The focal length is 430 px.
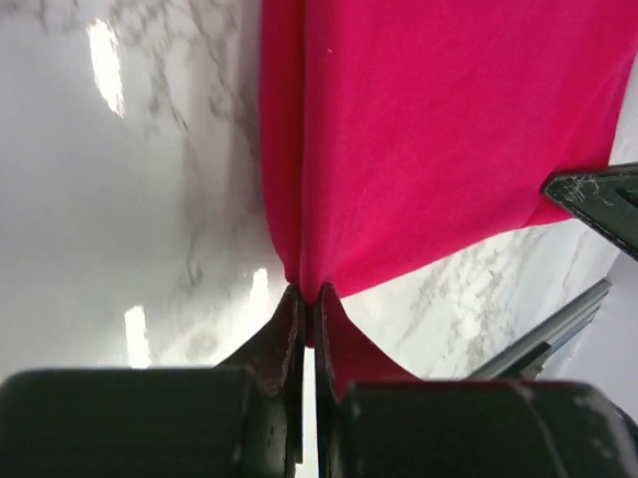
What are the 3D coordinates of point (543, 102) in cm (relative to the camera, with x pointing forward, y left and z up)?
(20.4, -10.7, 6.5)

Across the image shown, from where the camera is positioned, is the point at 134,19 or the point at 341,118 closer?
the point at 134,19

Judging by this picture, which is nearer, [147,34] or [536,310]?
[147,34]

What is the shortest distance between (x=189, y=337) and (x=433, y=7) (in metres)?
0.135

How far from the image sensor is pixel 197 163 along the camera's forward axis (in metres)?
0.119

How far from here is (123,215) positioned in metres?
0.112

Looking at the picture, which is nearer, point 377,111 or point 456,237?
point 377,111

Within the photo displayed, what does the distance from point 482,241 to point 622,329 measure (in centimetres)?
55.4

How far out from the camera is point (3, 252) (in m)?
0.098

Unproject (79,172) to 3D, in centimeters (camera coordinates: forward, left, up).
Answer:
(10.0, 5.6, 1.6)

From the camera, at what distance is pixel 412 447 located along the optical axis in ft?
0.099

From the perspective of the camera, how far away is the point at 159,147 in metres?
0.109

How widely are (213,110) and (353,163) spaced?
5.2 cm

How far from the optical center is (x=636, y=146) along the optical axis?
38.3cm

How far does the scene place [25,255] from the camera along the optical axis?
0.331 feet

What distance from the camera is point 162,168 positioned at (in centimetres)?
11.3

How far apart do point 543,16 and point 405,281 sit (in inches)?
5.19
